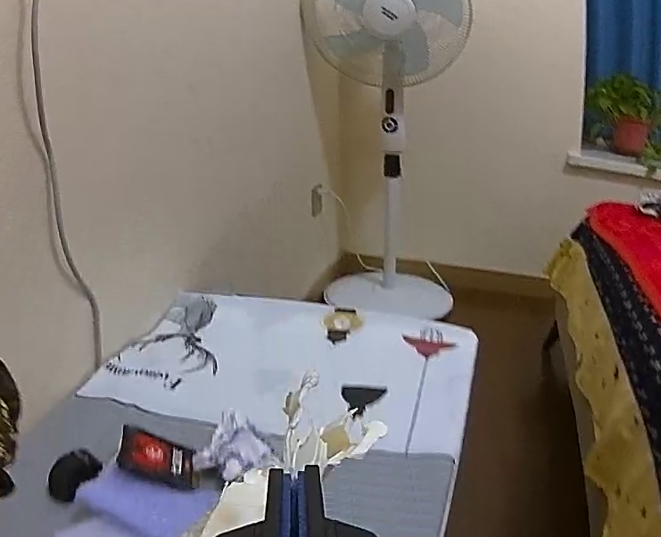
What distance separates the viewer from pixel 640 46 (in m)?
1.900

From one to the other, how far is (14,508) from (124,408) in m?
0.193

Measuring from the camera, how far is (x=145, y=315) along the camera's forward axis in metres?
0.803

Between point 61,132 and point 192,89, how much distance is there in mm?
329

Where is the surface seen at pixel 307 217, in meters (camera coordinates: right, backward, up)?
(-0.063, -1.527, 0.144)

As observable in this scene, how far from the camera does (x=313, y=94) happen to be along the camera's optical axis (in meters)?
1.497

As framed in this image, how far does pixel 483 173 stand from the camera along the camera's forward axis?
66.52 inches

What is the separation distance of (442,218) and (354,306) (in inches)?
17.74

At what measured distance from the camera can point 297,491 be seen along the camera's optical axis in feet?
0.364

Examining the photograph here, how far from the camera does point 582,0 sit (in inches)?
55.99

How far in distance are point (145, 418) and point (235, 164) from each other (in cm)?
60.6

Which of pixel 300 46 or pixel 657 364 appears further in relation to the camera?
pixel 300 46

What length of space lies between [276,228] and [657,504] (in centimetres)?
103.7

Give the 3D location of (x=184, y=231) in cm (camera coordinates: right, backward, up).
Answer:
(-24.2, -89.5, 6.5)

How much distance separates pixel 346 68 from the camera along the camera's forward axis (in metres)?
1.429

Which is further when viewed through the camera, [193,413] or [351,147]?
[351,147]

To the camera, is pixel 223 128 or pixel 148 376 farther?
pixel 223 128

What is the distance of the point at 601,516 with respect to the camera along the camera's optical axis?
2.010ft

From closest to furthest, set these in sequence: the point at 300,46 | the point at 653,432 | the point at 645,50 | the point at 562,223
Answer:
1. the point at 653,432
2. the point at 300,46
3. the point at 562,223
4. the point at 645,50

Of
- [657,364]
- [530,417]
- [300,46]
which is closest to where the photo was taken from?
[657,364]

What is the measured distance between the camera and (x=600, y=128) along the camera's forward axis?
1741 millimetres

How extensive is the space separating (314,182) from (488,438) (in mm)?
860

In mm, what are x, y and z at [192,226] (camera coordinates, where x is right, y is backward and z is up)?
(-235, -923, 76)
